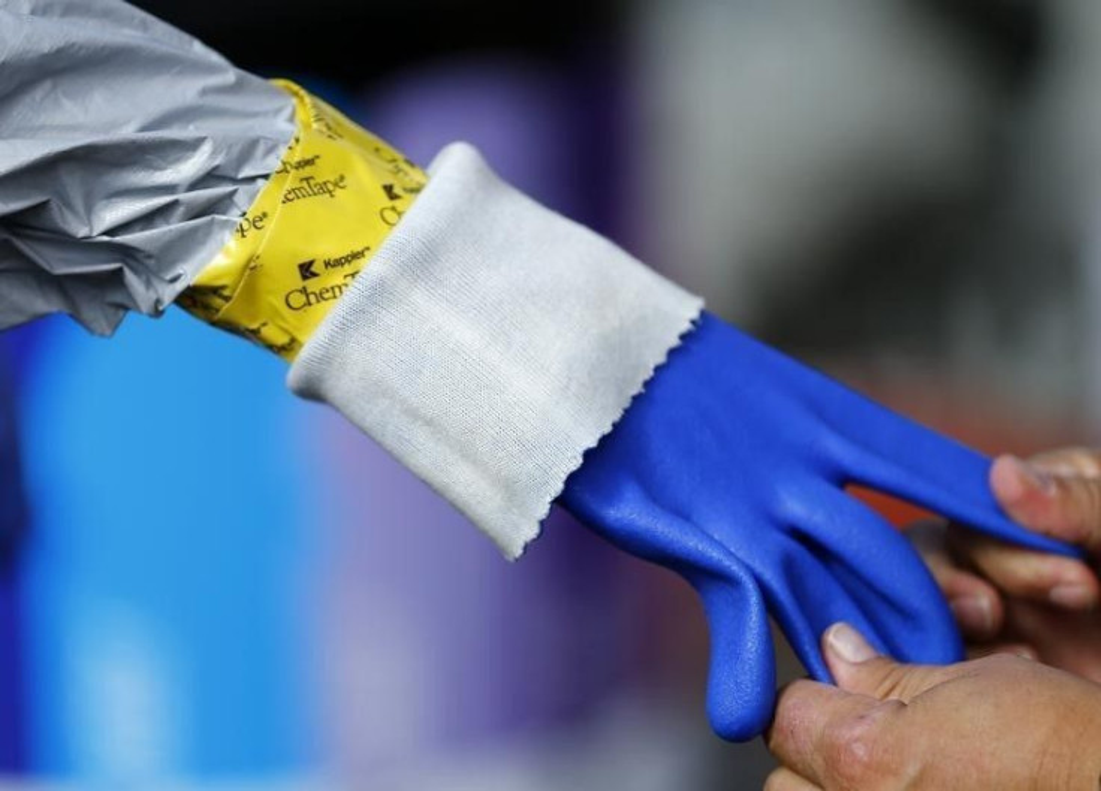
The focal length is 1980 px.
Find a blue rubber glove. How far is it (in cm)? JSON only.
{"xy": [781, 512], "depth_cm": 71.7}
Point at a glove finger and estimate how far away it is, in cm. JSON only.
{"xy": [934, 477], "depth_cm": 75.7}
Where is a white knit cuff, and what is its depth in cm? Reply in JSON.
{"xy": [491, 344], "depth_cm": 68.4}
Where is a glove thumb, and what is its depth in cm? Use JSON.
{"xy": [739, 658], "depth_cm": 67.4}
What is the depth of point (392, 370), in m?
0.676
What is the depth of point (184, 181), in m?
0.674
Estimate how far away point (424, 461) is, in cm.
68.6
